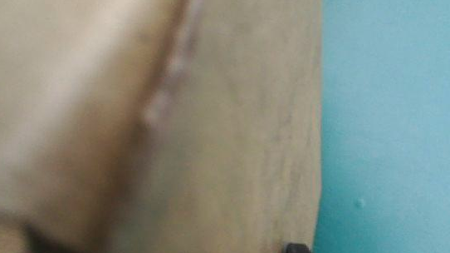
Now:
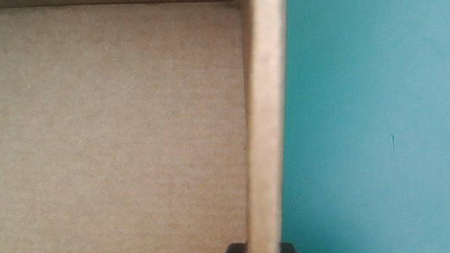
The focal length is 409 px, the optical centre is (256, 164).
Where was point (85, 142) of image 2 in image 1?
out of view
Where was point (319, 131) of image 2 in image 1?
out of view
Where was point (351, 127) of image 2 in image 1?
out of view
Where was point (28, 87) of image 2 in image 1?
out of view
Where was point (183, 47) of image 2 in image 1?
out of view
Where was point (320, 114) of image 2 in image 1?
out of view
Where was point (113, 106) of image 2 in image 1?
out of view
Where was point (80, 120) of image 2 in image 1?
out of view
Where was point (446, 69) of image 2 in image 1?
out of view
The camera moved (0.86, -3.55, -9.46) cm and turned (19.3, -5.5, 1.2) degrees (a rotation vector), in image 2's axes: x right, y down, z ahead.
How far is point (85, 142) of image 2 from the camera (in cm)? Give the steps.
Same point in image 1: out of view, so can't triangulate
Estimated depth ≈ 17.5 cm
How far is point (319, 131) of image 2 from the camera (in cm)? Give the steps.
Same point in image 1: out of view, so can't triangulate
Estimated depth ≈ 38.1 cm
